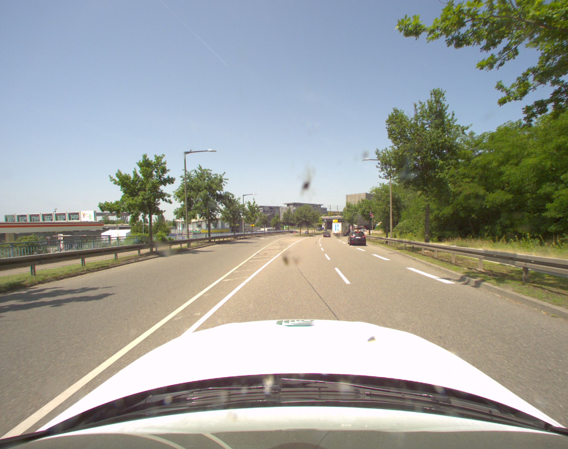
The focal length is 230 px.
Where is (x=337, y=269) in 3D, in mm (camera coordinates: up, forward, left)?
(-1799, 9355, -2145)

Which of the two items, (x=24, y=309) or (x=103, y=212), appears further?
(x=103, y=212)

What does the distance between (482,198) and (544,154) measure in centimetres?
469

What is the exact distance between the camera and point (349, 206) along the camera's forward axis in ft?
165

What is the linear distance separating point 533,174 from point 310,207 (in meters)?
58.7

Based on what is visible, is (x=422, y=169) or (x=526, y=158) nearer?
(x=422, y=169)

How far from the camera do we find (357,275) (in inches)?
312

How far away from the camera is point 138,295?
5845 millimetres

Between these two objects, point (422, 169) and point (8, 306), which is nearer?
point (8, 306)

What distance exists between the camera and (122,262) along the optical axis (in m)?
11.4

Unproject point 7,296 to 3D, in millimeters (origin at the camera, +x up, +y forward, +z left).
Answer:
(-1744, 5938, 6774)

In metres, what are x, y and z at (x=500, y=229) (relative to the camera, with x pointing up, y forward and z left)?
(-0.38, 17.75, -16.98)

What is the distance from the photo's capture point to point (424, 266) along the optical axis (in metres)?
9.88

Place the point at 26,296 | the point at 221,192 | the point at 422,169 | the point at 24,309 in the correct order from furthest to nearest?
1. the point at 221,192
2. the point at 422,169
3. the point at 26,296
4. the point at 24,309

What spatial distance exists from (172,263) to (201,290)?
6681mm

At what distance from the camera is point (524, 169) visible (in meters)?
15.3

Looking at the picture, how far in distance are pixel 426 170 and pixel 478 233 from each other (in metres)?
13.0

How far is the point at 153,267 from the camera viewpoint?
34.6 feet

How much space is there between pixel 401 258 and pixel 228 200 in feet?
68.2

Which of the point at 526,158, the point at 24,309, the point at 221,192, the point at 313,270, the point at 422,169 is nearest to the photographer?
the point at 24,309

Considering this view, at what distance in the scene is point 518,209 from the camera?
18.1 metres

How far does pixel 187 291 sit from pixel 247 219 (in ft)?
156

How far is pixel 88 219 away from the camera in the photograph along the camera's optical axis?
2434cm
